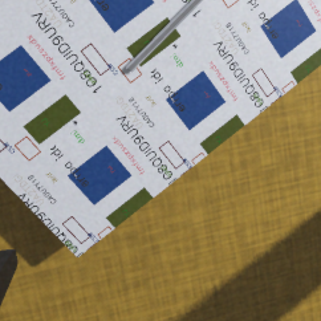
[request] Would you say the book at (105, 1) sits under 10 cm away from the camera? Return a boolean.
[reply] false
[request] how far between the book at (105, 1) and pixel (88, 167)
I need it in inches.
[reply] 3.8 in
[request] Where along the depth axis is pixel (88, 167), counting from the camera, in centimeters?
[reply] 27.4 cm
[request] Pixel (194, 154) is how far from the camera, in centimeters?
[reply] 28.2 cm
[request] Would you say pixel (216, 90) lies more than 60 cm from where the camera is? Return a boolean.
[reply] false
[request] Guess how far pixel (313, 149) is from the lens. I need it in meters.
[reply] 0.328 m
